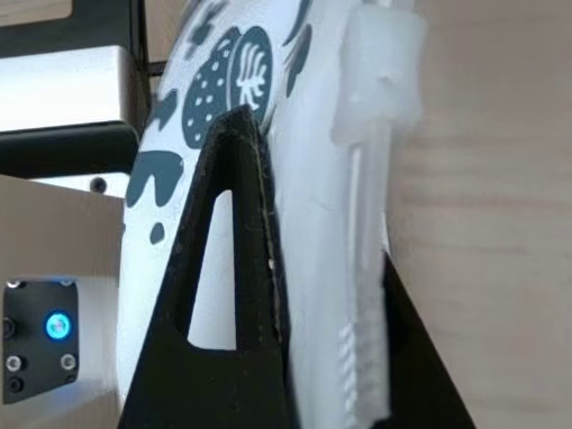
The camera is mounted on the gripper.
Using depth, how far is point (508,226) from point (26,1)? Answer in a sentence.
The distance of point (508,226) from point (26,1) is about 0.383 metres.
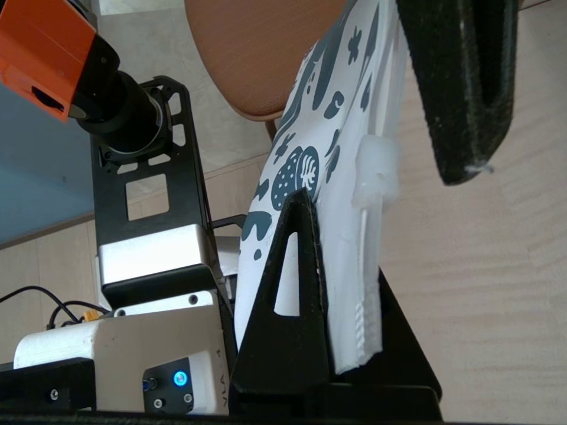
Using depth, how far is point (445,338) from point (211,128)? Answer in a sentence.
The distance of point (445,338) from point (211,128) is about 1.203 metres.
